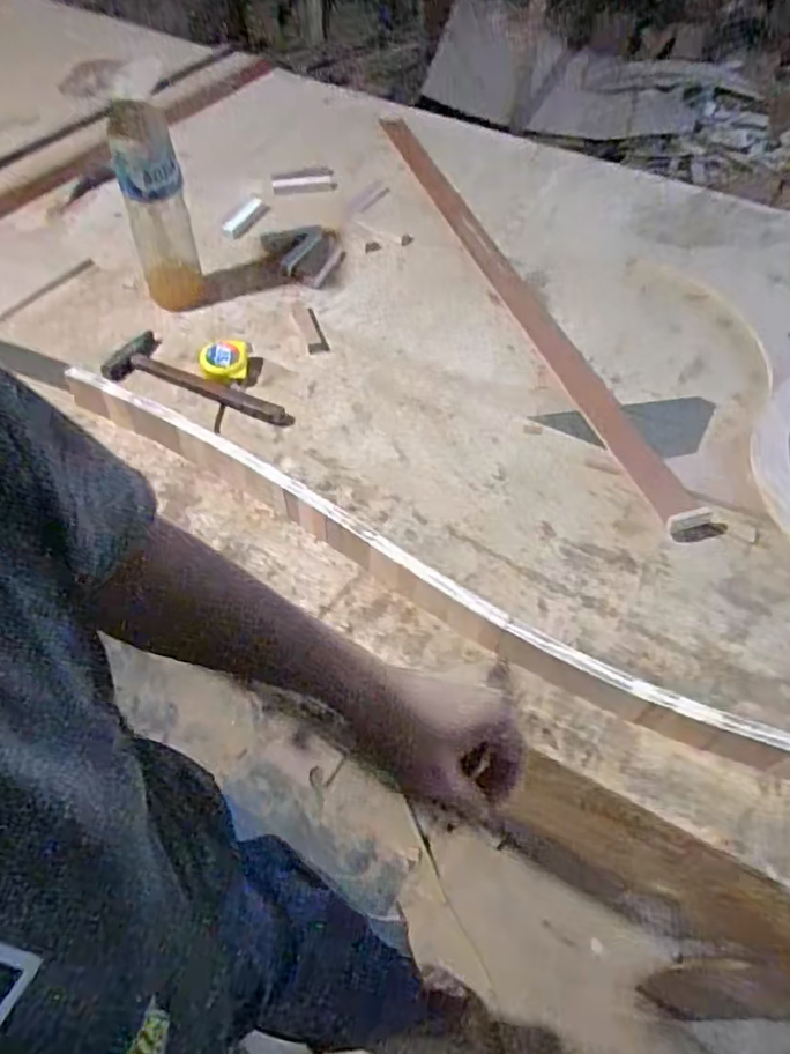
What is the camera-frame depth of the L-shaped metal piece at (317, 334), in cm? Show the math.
Edge pixels: (309, 307), (317, 354)
Physical size parallel to the image plane ≈ 7.5 cm
Size in pixels = √((317 - 309)² + (354 - 307)²) = 48 px
Focal length ≈ 700 px
Distance = focal length · physical size / size in pixels = 700 · 7.5 / 48 = 109.4 cm
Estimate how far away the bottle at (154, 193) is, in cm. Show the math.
Edge pixels: (128, 99), (186, 311)
Physical size parallel to the image plane ≈ 32.0 cm
Size in pixels = √((186 - 128)² + (311 - 99)²) = 220 px
Distance = focal length · physical size / size in pixels = 700 · 32.0 / 220 = 101.8 cm
